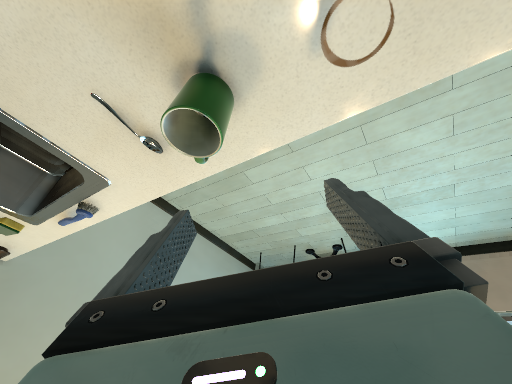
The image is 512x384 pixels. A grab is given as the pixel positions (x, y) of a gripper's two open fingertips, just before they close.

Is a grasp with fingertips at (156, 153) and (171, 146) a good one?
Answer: No

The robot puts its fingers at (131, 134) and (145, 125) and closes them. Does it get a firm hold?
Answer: Yes

